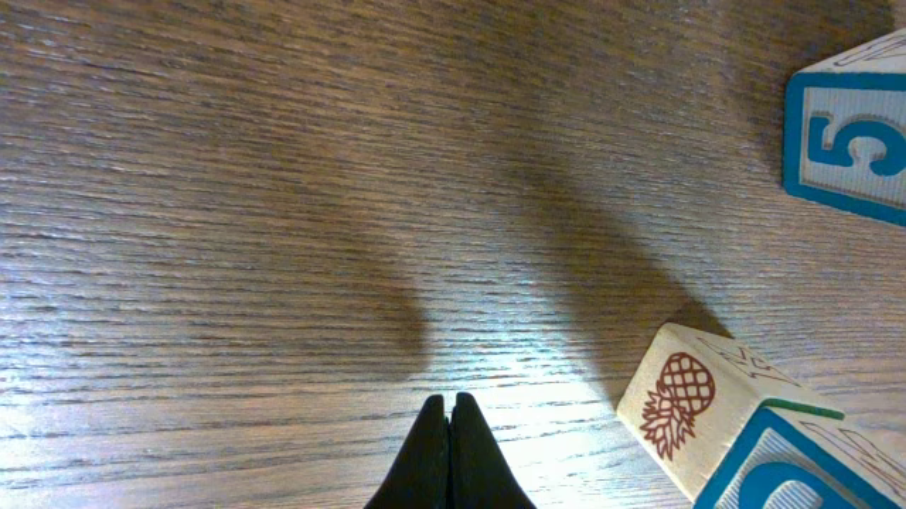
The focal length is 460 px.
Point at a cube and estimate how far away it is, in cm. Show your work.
Position in the image: (844, 125)
Opposite edges: (844, 53), (844, 208)
Apparent span = 208 - 53 = 155 px
True span ≈ 3.3 cm
Depth = focal length · true span / apparent span = 460 · 3.3 / 155 = 9.8 cm
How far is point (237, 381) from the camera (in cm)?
9.3
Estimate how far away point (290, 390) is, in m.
0.097
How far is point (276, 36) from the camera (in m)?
0.073
